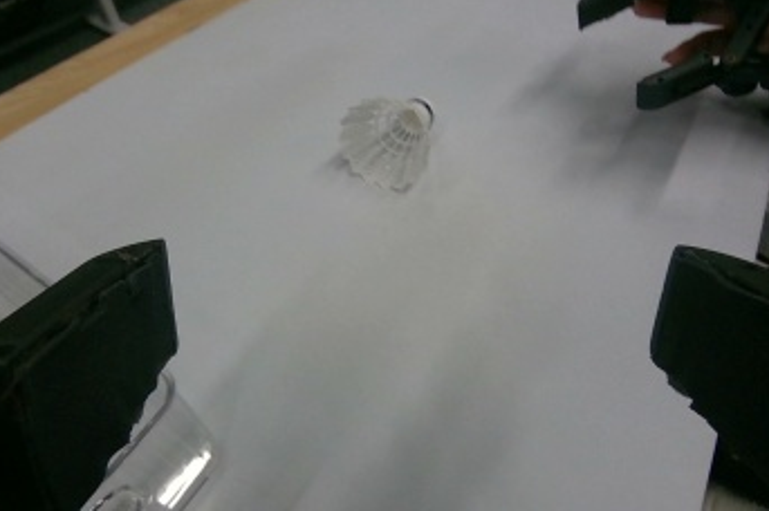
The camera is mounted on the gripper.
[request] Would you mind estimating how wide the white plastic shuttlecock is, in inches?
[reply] Something like 2.4 inches.
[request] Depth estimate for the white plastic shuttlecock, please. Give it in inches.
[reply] It's about 13.4 inches away.
